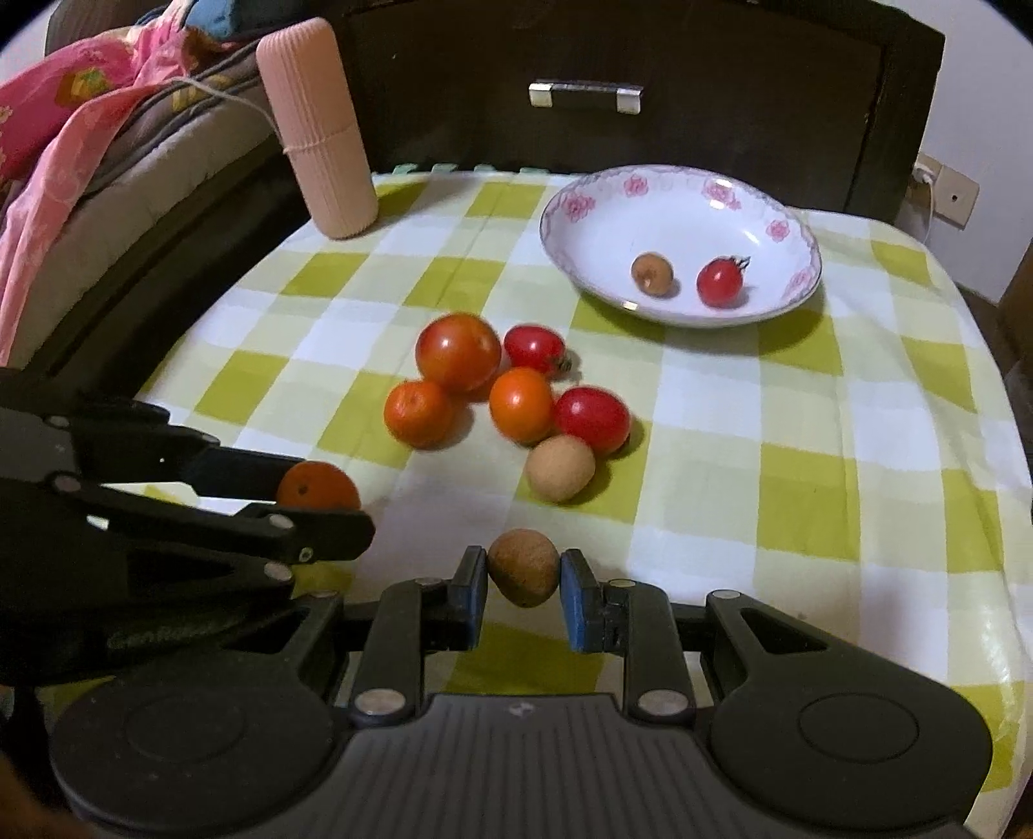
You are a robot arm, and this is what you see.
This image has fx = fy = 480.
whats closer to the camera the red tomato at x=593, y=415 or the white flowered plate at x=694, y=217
red tomato

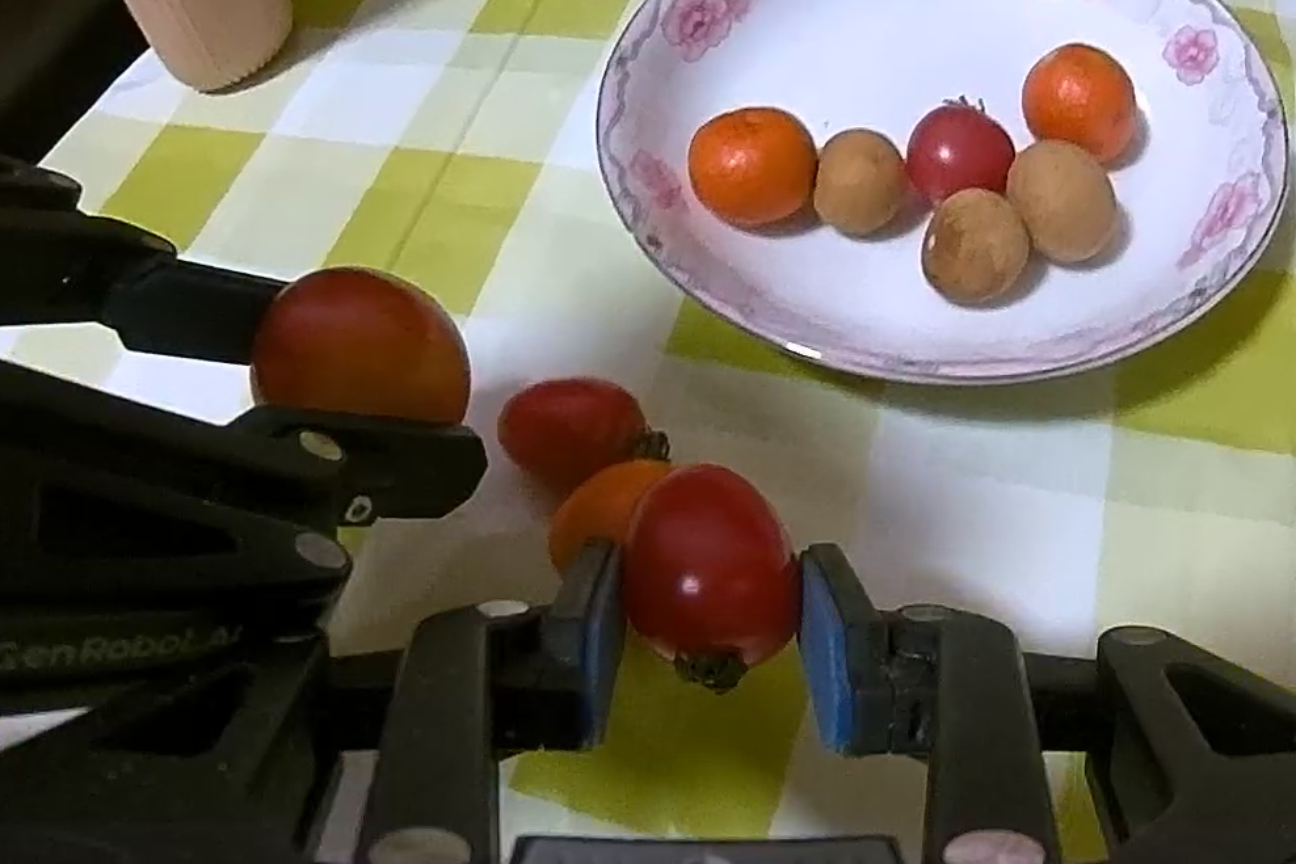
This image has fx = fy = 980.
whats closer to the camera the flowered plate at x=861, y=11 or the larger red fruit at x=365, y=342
larger red fruit

